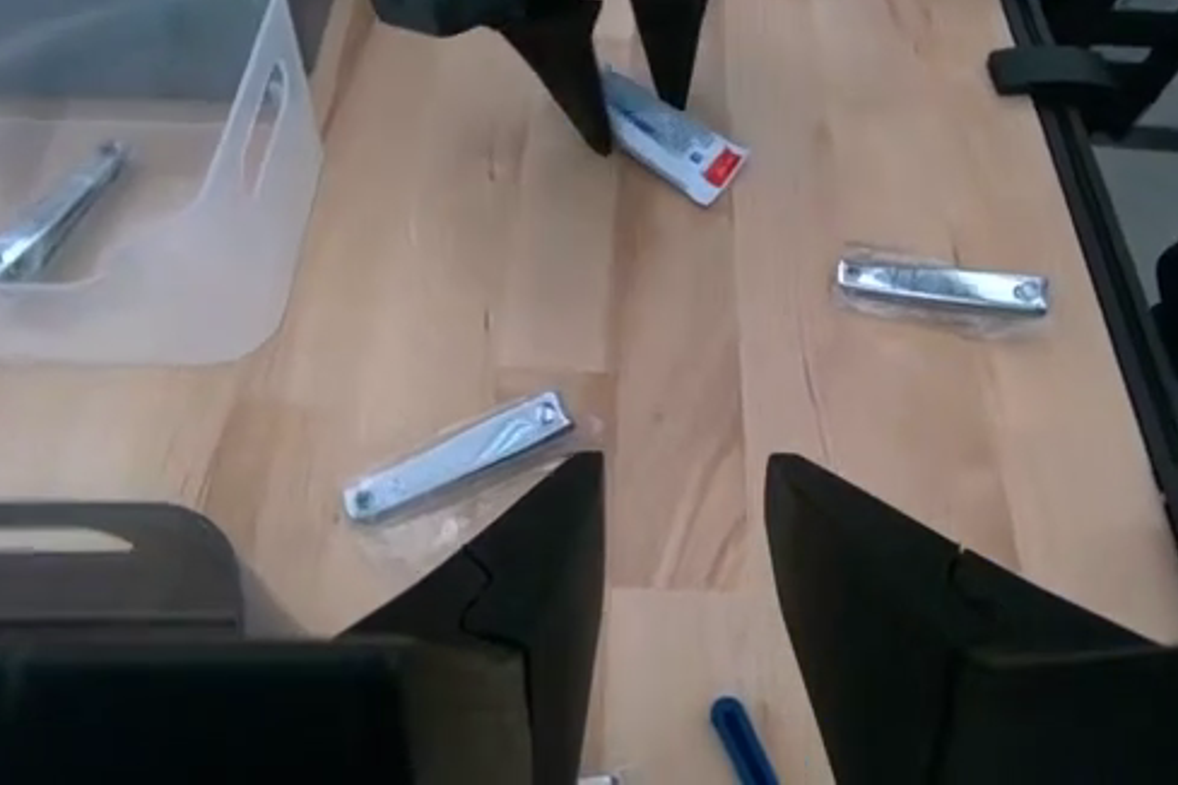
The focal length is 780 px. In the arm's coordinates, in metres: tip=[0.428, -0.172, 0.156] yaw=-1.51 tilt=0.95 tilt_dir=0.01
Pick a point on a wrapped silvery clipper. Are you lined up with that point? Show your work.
Wrapped silvery clipper: pixel (456, 456)
Where the gripper would land if lowered straight down: (619, 708)
Offset right in the image ≈ -0.056 m
Offset up in the image ≈ 0.078 m
Image right, in the arm's axes = (cos(yaw), sin(yaw)) = (cos(-1.51), sin(-1.51)) = (0.061, -0.998)
Image up, in the arm's axes = (-sin(yaw), cos(yaw)) = (0.998, 0.061)
Move = offset right * image right + offset up * image up = -0.056 * (0.061, -0.998) + 0.078 * (0.998, 0.061) = (0.074, 0.061) m
Target = tip + move = (0.428, -0.172) + (0.074, 0.061) = (0.502, -0.111) m
Distance to move = sqrt(0.074^2 + 0.061^2) = 0.096 m
Lined up (within 0.02 m)? 0.096 >= 0.02, so no
